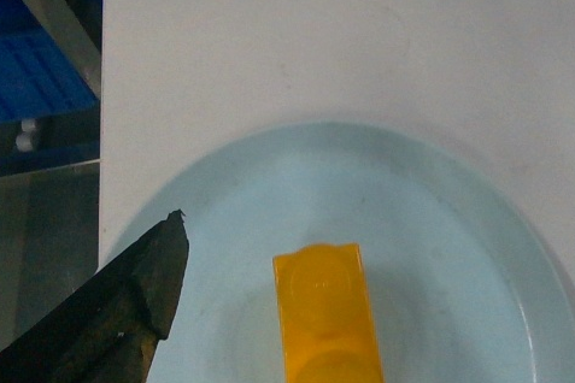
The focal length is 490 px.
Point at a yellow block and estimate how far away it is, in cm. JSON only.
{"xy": [330, 325], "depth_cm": 14.3}
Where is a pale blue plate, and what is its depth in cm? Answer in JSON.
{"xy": [451, 189], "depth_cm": 21.0}
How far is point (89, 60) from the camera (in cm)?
55.3
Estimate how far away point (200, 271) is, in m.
0.20
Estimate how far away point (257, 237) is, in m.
0.21
